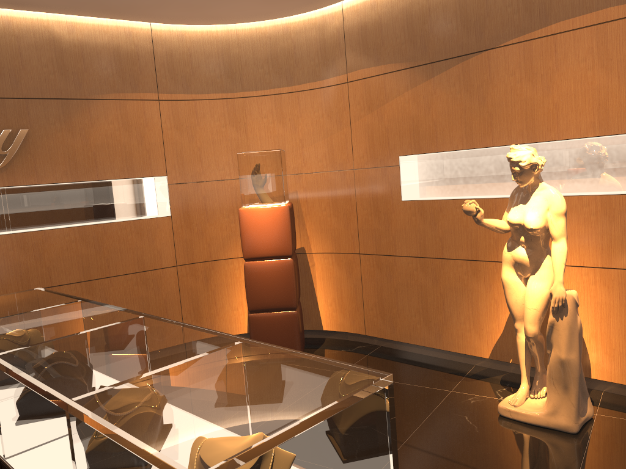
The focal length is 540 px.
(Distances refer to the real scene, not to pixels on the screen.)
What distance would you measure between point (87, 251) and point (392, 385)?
4310 mm

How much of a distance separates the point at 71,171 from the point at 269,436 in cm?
447

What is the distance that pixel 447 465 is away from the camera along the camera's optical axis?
10.4 ft

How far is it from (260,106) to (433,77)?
1.89 metres

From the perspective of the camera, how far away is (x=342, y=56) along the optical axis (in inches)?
204

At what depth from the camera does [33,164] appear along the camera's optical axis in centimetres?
474

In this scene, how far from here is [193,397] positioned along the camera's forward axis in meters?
1.34

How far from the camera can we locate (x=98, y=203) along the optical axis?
507 centimetres

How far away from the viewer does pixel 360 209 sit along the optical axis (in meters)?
5.29

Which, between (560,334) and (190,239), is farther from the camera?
(190,239)

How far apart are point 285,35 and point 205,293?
277cm

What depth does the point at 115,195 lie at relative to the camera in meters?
5.16

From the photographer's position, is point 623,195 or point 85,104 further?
point 85,104

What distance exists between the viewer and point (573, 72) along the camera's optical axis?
378cm

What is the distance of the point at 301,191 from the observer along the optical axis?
5633 mm

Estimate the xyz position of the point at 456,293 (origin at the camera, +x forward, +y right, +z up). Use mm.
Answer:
(4664, 1238, -507)

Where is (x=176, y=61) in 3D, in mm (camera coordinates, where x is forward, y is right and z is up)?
(5421, -1360, 1733)

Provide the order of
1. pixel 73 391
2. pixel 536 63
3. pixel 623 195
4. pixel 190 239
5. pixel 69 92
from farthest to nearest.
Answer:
1. pixel 190 239
2. pixel 69 92
3. pixel 536 63
4. pixel 623 195
5. pixel 73 391

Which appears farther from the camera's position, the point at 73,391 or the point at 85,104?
the point at 85,104

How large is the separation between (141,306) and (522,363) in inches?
139

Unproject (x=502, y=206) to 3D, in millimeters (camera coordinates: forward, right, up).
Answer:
(4276, 1493, 224)

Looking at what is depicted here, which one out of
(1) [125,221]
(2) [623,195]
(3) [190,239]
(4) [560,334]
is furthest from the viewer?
(3) [190,239]

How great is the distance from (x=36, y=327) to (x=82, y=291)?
119 inches
